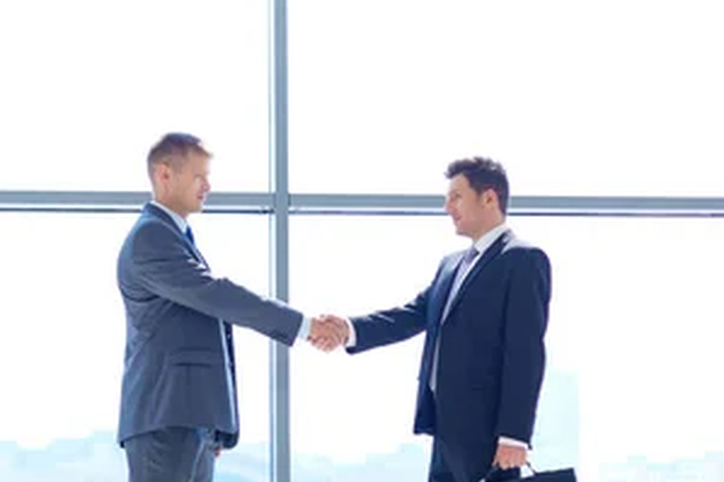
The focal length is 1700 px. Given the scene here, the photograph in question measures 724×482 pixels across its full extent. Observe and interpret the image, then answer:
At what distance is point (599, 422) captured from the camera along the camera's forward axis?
5.14 metres

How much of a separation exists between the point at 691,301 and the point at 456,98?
94 cm

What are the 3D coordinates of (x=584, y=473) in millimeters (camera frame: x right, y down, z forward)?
(660, 691, 5100)

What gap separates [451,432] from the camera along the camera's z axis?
4439 millimetres

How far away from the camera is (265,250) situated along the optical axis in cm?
498

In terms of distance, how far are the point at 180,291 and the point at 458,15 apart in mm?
1403

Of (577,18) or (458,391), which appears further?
(577,18)

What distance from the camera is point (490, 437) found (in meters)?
4.44

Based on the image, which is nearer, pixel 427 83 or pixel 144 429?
pixel 144 429

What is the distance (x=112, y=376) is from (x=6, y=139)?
0.76 m

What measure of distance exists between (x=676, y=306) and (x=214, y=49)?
1.58m

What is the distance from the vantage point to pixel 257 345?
4.94 metres

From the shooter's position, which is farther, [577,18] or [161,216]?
[577,18]

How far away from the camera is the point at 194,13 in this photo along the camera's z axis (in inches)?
199

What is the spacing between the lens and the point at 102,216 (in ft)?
16.3

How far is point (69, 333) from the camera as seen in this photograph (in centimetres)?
494

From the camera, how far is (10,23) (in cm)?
496

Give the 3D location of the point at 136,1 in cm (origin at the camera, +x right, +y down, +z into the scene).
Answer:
(-66, -71, 503)

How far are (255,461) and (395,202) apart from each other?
86cm

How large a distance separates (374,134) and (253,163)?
0.37 metres

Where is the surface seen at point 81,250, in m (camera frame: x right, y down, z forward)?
(-0.82, 0.03, 4.96)
